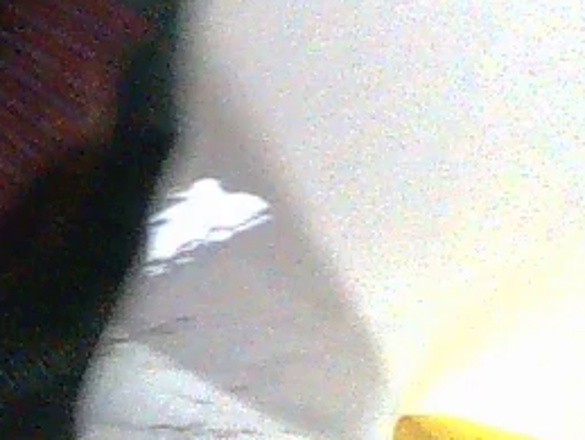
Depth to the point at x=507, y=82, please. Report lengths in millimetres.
approximately 77 mm
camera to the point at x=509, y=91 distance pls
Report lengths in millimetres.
approximately 77 mm
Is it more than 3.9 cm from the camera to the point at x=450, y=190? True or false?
true
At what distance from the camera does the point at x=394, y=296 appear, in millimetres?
approximately 90 mm
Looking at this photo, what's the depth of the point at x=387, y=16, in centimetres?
approximately 7.4 cm
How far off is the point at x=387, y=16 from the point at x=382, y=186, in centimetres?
approximately 1.6 cm
